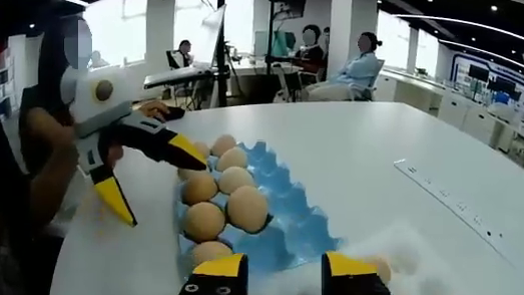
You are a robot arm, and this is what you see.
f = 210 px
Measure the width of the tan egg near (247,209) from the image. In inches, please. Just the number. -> 1.5
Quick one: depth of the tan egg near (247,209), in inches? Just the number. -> 7.6
